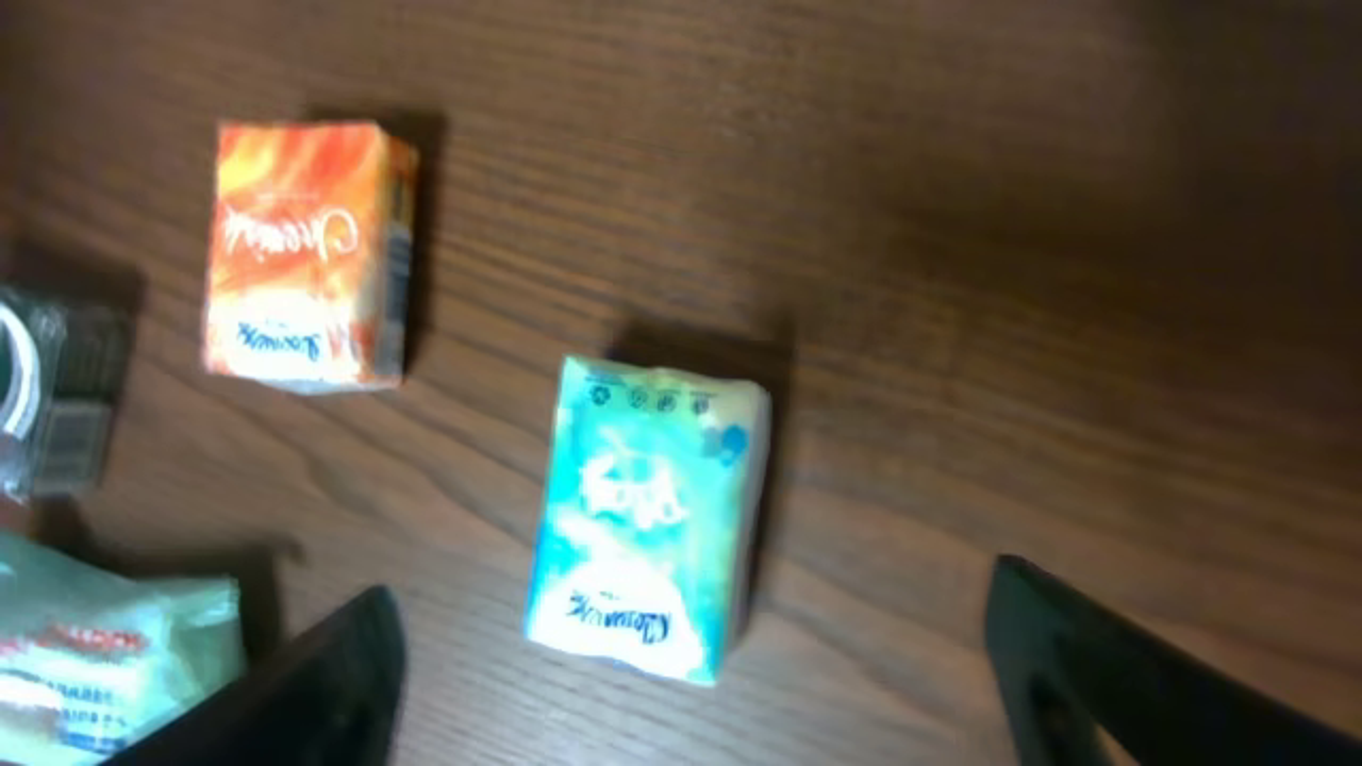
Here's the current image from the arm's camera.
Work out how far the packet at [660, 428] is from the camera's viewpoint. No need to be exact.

Depth: 17 centimeters.

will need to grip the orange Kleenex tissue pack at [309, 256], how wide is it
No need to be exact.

The orange Kleenex tissue pack at [309, 256]: about 5 centimeters.

